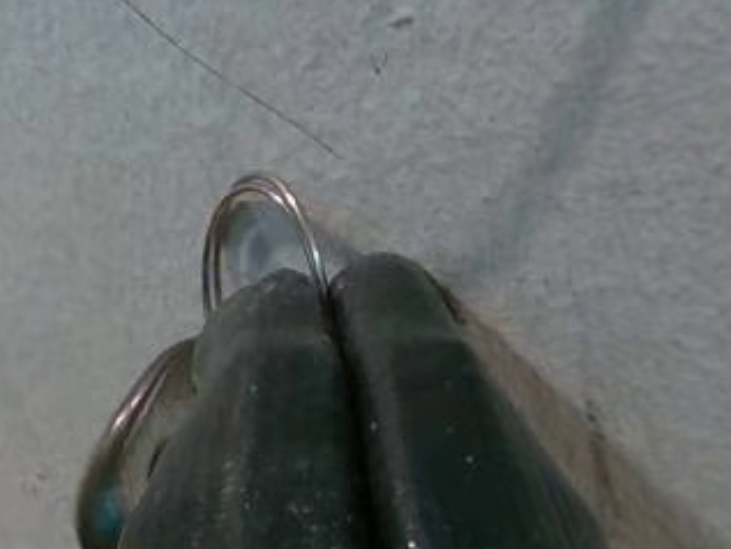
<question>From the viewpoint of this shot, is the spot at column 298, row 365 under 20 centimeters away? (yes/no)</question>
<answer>Yes.</answer>
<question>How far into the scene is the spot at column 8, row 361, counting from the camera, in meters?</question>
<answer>0.215 meters.</answer>
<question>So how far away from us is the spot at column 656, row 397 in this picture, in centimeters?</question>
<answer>9.8 centimeters.</answer>
